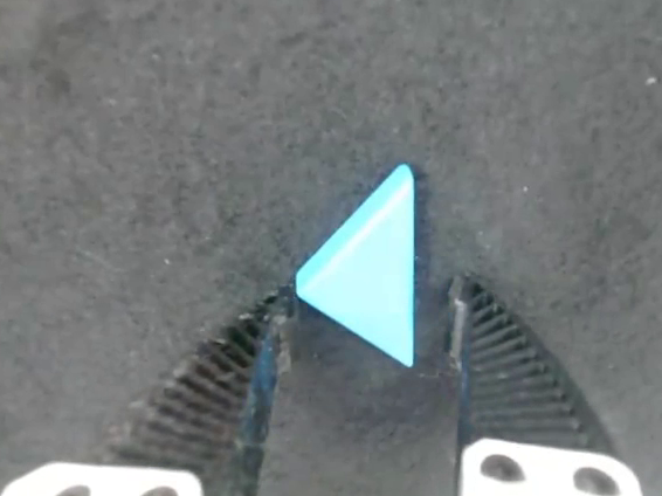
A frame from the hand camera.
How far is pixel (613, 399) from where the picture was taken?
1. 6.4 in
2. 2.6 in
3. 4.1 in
1
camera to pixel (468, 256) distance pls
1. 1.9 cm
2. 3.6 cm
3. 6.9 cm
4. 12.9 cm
4
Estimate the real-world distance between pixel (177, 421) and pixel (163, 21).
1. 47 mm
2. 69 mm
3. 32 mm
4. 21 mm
2
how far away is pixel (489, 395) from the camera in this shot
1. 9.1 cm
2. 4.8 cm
1
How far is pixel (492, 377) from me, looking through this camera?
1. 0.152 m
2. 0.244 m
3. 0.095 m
3
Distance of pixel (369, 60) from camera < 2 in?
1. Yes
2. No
2
